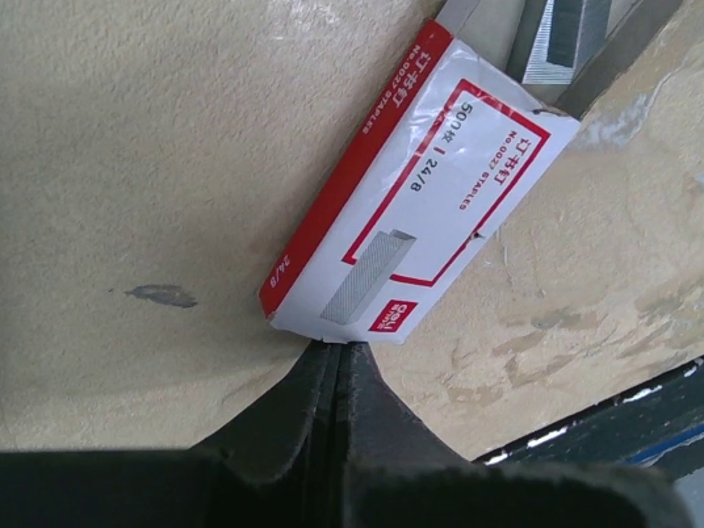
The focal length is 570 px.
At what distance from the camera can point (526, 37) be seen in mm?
103

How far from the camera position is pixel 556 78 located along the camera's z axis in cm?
10.8

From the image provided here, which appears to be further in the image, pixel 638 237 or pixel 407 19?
pixel 638 237

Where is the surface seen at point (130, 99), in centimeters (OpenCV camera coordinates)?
(-3.7, -2.8, 9.5)

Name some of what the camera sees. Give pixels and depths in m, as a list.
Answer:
- box (418, 179): 0.108 m

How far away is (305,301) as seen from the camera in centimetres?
12.0

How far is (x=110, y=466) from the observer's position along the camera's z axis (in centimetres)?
3.4

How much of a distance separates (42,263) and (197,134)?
0.040 meters

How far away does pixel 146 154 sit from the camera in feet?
0.335

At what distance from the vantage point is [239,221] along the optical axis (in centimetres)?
11.8

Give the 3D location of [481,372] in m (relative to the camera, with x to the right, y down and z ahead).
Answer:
(0.043, 0.036, 0.187)

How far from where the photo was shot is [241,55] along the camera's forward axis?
9.6 cm

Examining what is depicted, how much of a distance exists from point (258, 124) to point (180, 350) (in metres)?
0.061

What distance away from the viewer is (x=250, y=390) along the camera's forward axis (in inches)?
6.07

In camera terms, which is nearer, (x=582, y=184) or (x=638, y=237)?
(x=582, y=184)

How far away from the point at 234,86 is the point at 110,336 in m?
0.064

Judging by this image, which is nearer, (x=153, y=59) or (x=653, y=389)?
(x=153, y=59)

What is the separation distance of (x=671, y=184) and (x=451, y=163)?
0.280 feet
